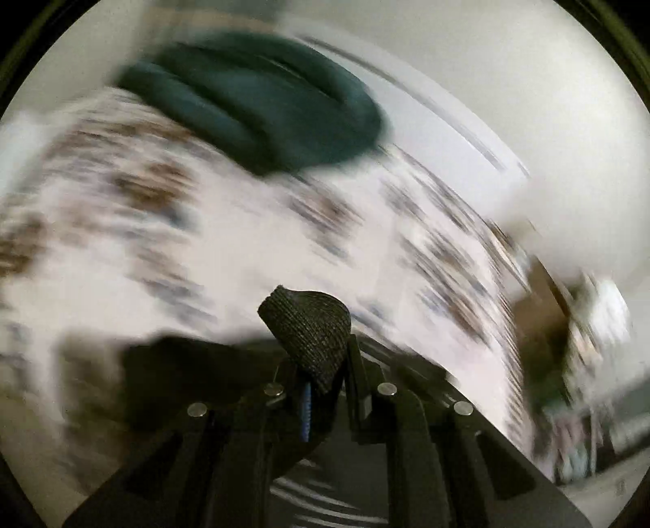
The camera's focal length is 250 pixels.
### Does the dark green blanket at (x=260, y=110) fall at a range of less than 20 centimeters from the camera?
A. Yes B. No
B

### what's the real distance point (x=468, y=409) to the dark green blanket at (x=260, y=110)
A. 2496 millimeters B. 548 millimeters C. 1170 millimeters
B

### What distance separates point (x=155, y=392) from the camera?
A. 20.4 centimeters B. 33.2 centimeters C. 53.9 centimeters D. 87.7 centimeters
A

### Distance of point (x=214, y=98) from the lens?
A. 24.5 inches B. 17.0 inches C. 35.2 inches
B

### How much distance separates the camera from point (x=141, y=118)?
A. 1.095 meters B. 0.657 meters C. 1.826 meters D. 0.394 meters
D

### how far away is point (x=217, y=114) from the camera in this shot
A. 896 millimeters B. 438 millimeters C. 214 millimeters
B

